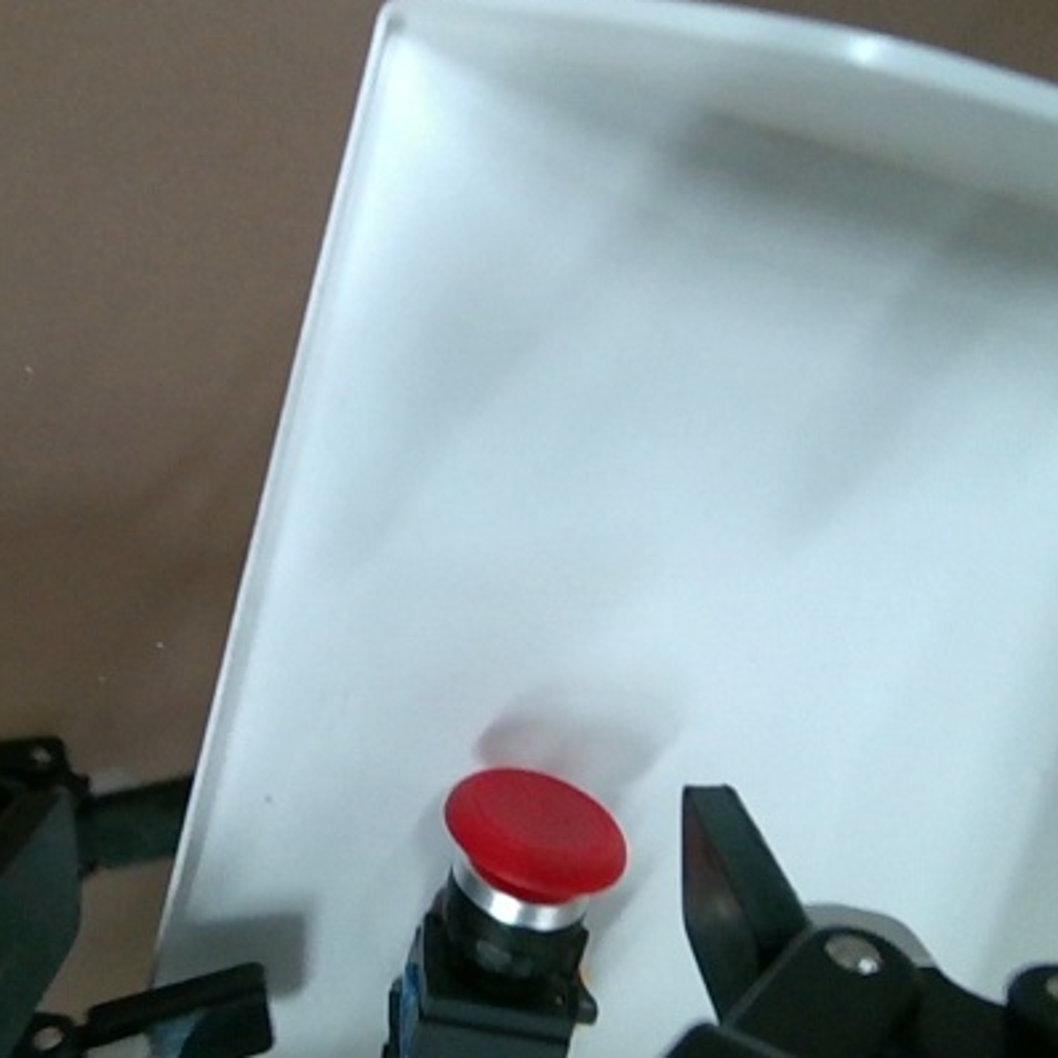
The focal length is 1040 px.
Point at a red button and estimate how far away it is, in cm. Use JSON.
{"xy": [542, 843], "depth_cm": 20.6}
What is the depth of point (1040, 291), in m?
0.221
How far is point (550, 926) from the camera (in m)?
0.206
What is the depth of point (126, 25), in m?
0.337
